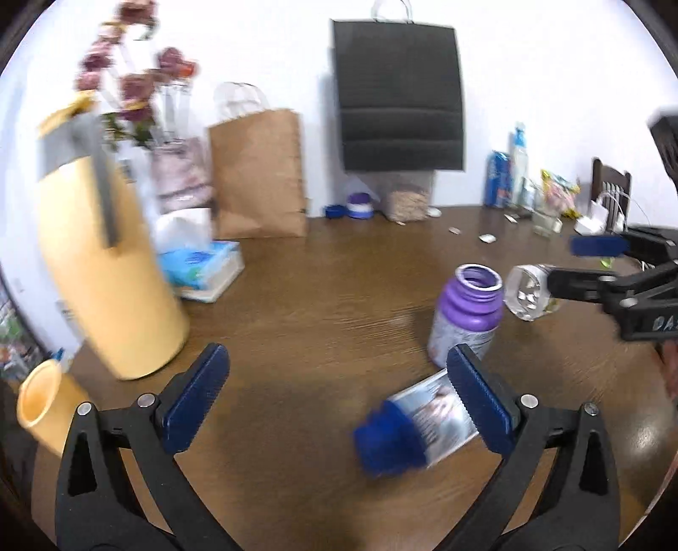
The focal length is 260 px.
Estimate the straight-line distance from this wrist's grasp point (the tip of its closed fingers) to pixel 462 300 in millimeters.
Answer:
124

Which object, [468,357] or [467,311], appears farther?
[467,311]

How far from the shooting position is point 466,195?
0.654 meters

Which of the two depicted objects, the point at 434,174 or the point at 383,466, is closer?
the point at 383,466

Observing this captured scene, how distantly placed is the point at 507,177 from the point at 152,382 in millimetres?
864

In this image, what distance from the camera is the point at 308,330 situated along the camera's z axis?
298mm

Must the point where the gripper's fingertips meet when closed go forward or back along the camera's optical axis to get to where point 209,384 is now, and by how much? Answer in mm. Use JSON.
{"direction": "back", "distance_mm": 44}

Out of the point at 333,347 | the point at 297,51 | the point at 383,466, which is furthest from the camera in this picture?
the point at 297,51

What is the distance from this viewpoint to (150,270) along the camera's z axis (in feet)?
0.766

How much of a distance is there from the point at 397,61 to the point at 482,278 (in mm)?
419

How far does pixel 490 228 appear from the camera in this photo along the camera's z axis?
524mm

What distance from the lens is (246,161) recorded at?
18.76 inches

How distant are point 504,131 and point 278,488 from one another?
0.866m

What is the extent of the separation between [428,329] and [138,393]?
34.8 cm

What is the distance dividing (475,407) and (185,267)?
14.79 inches

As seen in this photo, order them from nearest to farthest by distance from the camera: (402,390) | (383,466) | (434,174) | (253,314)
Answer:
(383,466) → (402,390) → (253,314) → (434,174)

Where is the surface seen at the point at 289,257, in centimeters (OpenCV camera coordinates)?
(-8.4, -2.4, 45.5)

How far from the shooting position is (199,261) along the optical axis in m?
0.340

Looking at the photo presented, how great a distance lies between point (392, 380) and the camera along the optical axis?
0.760 ft

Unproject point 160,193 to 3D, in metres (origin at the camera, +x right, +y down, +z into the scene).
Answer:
(-0.361, -0.158, 0.427)

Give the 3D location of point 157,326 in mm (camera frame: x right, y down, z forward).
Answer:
(-202, 63, 238)

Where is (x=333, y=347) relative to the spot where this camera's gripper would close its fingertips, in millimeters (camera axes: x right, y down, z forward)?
(-4, 48, 144)

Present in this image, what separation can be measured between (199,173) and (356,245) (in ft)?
1.154

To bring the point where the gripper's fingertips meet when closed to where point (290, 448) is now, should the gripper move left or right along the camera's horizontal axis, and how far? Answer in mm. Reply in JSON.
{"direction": "left", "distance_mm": 38}

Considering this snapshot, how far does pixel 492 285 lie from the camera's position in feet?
0.645

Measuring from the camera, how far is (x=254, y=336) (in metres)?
0.291

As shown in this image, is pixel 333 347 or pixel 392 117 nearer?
pixel 333 347
